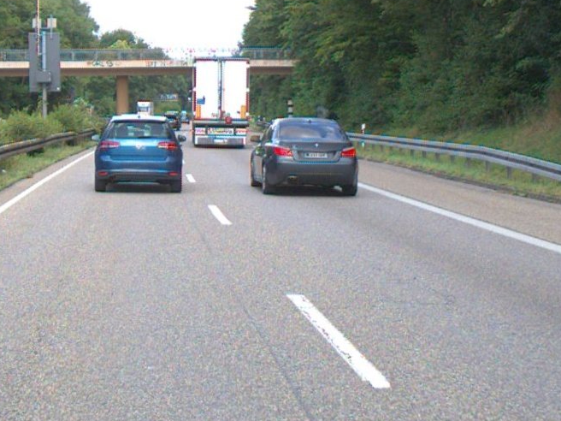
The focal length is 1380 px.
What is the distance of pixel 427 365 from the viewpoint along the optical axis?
8.98 m

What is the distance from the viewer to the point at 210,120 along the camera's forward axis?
62.4 m

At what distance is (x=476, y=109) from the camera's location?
4873 centimetres

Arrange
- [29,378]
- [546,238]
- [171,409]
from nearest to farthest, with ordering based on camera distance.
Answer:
1. [171,409]
2. [29,378]
3. [546,238]

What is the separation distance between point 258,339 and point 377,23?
5802 centimetres

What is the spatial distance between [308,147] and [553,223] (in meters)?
5.53

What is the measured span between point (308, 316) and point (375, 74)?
208 feet

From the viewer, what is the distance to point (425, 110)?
60.7 meters

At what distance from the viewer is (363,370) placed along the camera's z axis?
8.77 metres

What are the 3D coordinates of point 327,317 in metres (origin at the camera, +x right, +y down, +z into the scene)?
(0.37, 0.80, 11.14)

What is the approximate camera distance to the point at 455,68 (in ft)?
179

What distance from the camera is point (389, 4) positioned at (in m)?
58.0

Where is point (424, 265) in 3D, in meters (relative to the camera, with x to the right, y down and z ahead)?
(1.52, 0.55, 15.05)

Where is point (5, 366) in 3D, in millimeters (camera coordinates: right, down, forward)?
(-1729, 937, 8638)

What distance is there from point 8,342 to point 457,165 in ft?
93.7

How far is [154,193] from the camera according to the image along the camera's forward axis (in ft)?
90.8

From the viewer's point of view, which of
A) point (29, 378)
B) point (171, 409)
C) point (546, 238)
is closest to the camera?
point (171, 409)

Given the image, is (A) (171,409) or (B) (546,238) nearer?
(A) (171,409)

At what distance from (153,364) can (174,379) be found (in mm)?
602

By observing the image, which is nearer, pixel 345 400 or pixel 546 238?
pixel 345 400

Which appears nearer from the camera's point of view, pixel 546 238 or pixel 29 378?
pixel 29 378

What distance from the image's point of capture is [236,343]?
31.6 ft

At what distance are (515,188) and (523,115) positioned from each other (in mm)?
17714
